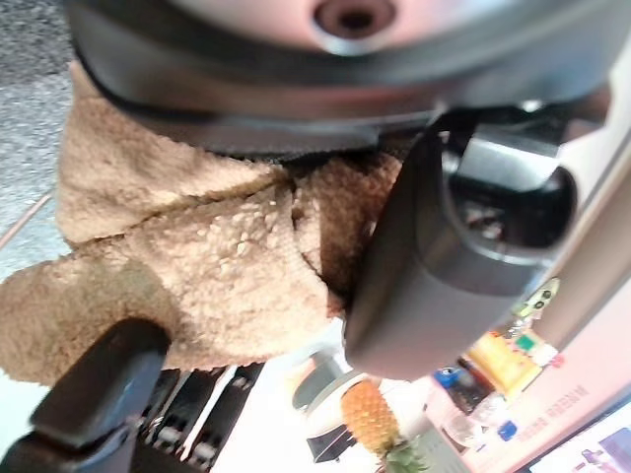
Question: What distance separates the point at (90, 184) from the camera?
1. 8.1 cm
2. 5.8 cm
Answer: 1

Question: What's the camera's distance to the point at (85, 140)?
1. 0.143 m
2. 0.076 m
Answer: 2

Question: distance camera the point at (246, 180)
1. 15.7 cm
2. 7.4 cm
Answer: 2

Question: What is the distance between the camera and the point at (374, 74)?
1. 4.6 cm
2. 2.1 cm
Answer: 1

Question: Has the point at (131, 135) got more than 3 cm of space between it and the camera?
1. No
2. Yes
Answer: 2

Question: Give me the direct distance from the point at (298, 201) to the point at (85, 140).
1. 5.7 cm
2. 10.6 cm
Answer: 1

